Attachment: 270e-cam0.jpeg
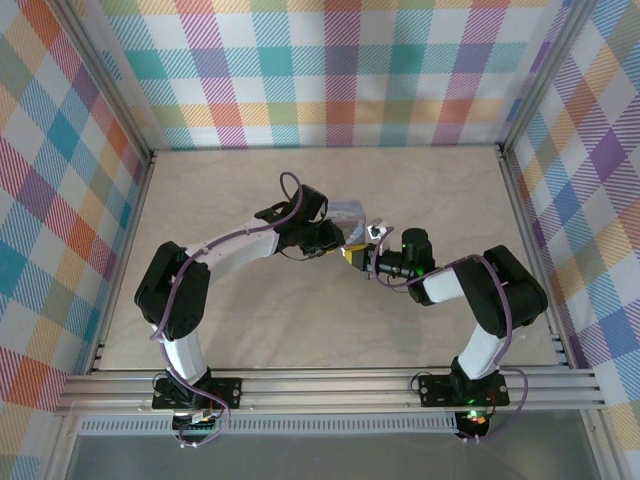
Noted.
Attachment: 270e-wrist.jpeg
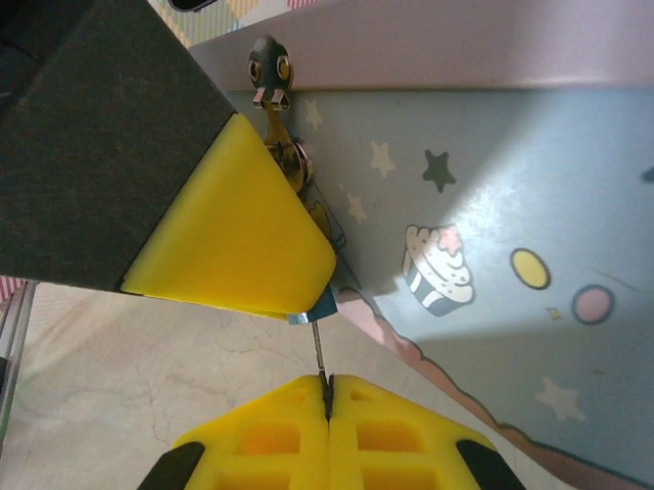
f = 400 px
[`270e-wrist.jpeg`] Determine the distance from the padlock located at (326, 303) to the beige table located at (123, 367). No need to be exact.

29cm

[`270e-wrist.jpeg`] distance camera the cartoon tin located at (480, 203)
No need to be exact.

6cm

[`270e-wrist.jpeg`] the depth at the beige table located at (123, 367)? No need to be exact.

32cm

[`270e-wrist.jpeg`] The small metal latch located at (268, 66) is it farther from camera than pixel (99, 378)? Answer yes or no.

no

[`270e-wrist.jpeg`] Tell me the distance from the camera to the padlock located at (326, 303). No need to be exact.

9cm

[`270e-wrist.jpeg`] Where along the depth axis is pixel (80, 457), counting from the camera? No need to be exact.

27cm

